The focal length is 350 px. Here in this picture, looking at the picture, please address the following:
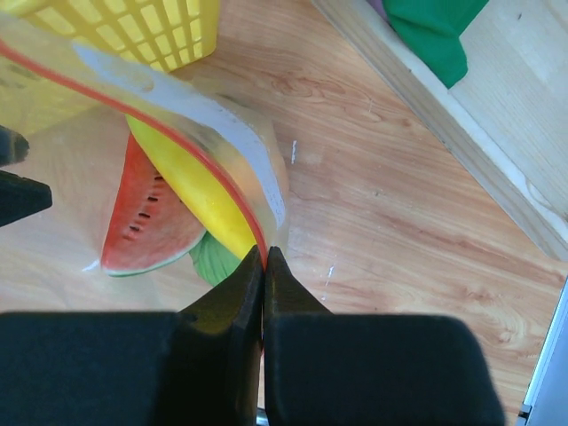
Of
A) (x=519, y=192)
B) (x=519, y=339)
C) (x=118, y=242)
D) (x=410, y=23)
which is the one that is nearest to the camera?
(x=118, y=242)

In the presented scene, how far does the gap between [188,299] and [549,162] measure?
45.5 centimetres

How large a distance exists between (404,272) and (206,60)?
0.33 m

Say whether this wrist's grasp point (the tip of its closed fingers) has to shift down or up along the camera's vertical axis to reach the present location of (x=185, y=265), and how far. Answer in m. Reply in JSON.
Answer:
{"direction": "down", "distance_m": 0.041}

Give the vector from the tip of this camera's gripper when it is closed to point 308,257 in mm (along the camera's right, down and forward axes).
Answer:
(37, 34, 245)

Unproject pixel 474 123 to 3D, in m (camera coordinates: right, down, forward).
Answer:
(0.197, -0.089, 0.350)

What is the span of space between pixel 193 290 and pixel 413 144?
0.30 meters

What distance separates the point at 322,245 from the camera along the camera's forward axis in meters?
0.40

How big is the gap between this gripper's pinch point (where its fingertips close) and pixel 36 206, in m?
0.11

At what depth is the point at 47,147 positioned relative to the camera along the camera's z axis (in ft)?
1.18

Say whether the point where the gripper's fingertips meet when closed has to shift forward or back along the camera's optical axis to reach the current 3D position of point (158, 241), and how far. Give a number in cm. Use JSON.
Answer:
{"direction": "forward", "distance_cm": 10.4}

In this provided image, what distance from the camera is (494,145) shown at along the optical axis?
1.158 feet

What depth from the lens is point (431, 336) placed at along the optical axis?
0.03 meters

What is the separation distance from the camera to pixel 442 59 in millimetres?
344

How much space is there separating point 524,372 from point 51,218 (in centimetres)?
59.0

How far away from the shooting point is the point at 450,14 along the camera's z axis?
380 mm

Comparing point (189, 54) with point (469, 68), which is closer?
point (189, 54)

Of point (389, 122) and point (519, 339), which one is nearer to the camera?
point (389, 122)

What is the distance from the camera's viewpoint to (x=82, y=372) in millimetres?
30

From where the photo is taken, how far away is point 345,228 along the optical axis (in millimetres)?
396

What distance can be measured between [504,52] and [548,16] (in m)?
0.07

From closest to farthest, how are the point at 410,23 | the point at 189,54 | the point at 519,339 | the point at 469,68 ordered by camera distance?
the point at 410,23 → the point at 189,54 → the point at 469,68 → the point at 519,339

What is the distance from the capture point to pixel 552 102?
0.41m

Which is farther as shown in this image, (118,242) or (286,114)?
(286,114)

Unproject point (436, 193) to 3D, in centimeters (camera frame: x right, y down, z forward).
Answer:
(18.2, -2.1, 40.4)

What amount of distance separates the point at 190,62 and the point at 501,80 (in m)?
0.35

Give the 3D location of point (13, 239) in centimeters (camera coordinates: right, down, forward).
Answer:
(-28.5, 3.0, 36.3)
